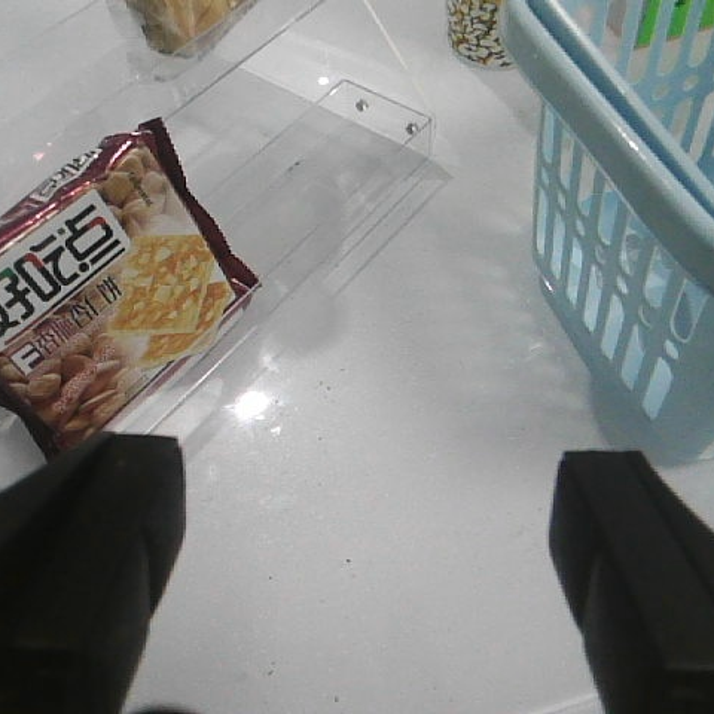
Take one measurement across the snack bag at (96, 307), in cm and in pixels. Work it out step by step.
Real span ~ 11.0 cm
Opposite edges: (20, 204), (150, 380)
Apparent span = sqrt((150 - 20)**2 + (380 - 204)**2) = 219 px
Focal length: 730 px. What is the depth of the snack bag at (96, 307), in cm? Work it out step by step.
Distance from the camera = focal length * real span / apparent span = 730 * 11.0 / 219 = 36.7 cm
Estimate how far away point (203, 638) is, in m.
0.34
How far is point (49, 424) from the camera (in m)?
0.36
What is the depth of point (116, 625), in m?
0.08
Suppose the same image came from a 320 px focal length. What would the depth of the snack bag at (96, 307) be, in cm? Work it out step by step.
Distance from the camera = focal length * real span / apparent span = 320 * 11.0 / 219 = 16.1 cm
